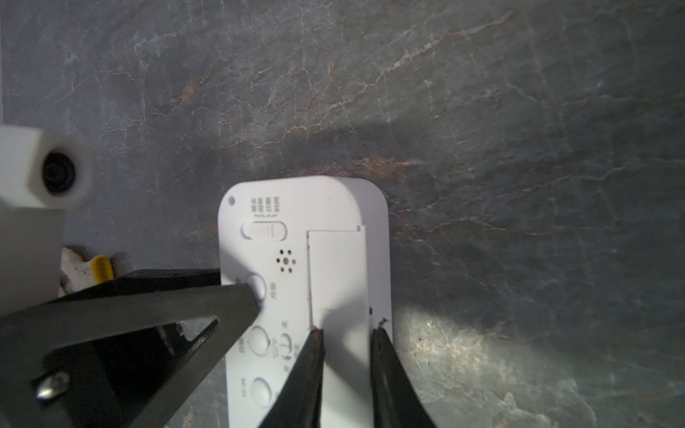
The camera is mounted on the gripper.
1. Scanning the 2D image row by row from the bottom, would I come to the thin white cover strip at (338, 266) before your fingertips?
No
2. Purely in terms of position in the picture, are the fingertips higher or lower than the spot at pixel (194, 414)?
Higher
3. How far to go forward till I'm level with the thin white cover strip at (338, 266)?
9mm
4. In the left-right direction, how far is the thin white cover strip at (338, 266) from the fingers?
Left by 3mm
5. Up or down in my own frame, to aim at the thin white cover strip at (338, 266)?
Up
